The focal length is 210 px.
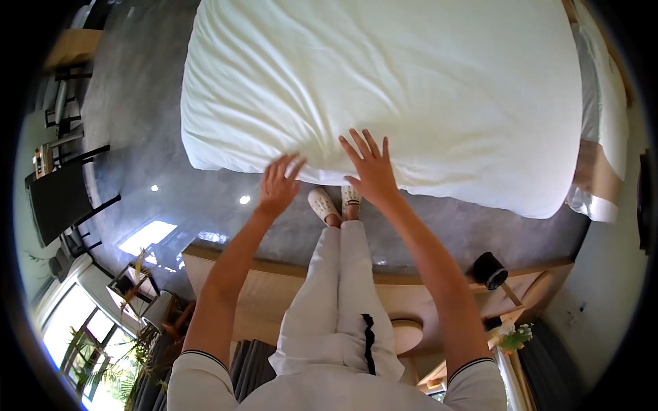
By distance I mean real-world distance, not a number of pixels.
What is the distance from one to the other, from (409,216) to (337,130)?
0.912 feet

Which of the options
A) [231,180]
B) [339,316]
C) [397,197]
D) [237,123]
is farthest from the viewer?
[231,180]

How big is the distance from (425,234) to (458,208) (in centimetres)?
107.3

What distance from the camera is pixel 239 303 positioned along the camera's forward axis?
1420 mm

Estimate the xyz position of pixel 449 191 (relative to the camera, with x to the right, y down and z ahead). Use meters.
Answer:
(0.369, -0.033, 0.601)

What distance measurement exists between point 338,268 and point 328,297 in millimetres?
184

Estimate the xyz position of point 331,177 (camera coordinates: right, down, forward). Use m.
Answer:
(-0.008, -0.074, 0.631)

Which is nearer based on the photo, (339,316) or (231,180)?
(339,316)

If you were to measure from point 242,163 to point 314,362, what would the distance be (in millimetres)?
616

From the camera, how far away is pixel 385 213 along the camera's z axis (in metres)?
0.441

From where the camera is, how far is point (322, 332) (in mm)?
558

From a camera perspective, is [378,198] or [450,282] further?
[378,198]

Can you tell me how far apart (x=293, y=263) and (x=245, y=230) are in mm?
1033

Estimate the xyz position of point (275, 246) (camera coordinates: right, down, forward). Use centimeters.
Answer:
(-38.3, 29.1, 130.6)

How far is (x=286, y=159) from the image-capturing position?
0.507 metres

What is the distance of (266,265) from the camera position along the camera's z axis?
1.365 m

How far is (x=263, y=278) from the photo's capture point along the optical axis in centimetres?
129.1

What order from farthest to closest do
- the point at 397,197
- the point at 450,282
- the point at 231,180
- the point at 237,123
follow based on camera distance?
the point at 231,180
the point at 237,123
the point at 397,197
the point at 450,282

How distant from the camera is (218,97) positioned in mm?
500

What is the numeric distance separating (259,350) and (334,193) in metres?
1.582

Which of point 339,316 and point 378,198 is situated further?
point 339,316

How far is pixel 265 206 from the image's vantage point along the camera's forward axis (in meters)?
0.483

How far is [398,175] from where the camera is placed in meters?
0.570
